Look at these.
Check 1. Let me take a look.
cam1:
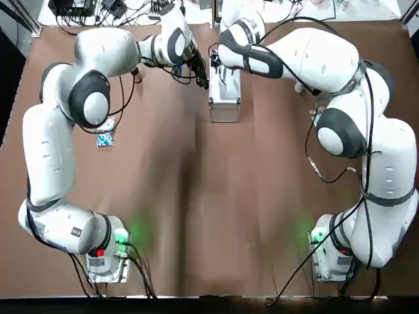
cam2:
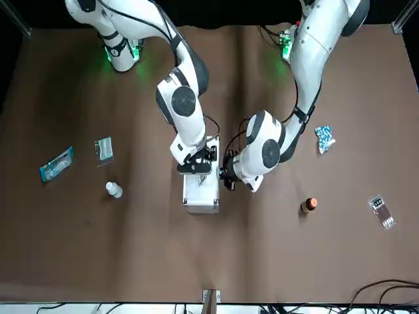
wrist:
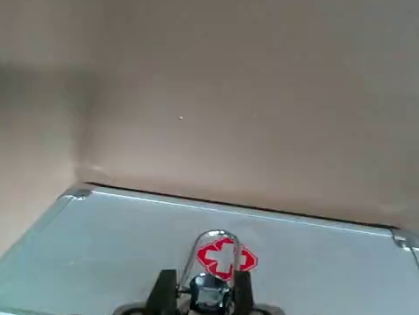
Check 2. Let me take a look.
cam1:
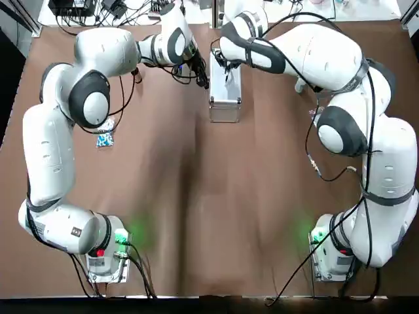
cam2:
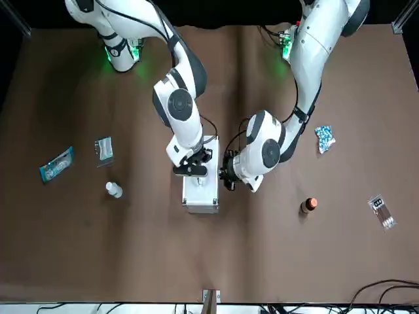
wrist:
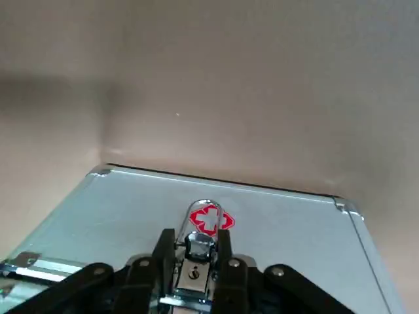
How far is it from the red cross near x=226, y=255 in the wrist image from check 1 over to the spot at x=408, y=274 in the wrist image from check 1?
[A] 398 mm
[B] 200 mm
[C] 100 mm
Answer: C
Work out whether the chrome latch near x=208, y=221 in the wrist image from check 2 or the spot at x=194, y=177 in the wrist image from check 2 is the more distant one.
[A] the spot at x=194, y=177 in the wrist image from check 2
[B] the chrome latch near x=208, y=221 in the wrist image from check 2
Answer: A
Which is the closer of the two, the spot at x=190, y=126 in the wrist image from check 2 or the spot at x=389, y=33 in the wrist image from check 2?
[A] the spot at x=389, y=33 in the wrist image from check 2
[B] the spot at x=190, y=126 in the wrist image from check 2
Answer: A
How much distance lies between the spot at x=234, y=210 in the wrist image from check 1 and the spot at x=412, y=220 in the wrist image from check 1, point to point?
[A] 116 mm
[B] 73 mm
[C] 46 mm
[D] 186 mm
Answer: A
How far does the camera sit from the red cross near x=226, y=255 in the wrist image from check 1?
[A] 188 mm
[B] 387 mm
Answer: A
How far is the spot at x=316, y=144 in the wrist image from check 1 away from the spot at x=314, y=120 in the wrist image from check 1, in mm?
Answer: 16 mm
